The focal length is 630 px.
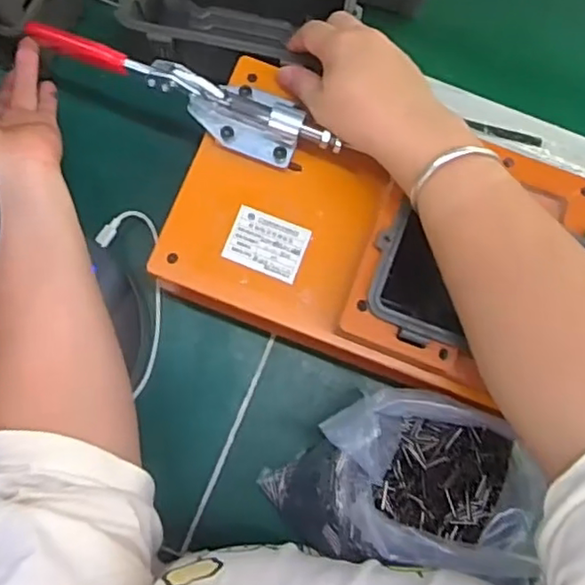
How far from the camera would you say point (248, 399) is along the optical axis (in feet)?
1.648

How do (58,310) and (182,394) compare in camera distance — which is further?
(182,394)

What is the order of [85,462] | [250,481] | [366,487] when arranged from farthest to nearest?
[250,481] → [366,487] → [85,462]

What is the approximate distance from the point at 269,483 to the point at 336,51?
0.316 meters

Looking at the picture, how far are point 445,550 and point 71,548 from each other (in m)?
0.235

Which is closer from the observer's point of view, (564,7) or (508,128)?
(508,128)

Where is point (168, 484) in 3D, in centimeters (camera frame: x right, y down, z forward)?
(-9.5, 14.7, 48.6)

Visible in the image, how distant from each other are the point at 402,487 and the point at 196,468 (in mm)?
157

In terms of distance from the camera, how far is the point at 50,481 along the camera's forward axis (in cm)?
36.4

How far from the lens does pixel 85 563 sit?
31.7 centimetres

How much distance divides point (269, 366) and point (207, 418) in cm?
6.3

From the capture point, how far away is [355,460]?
434mm

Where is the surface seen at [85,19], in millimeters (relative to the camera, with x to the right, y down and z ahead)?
(-180, -239, 535)

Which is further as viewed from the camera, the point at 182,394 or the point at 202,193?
the point at 182,394

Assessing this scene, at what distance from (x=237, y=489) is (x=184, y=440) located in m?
0.055

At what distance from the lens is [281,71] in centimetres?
45.3

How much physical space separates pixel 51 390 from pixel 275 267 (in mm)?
167

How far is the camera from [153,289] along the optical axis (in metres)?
0.503

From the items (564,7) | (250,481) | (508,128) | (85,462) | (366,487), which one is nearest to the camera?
(85,462)

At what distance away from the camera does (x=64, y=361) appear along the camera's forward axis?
0.391 metres

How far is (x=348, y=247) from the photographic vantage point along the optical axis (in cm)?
44.9

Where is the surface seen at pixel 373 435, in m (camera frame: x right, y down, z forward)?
(0.055, 0.096, 0.433)

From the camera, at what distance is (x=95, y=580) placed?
0.315m
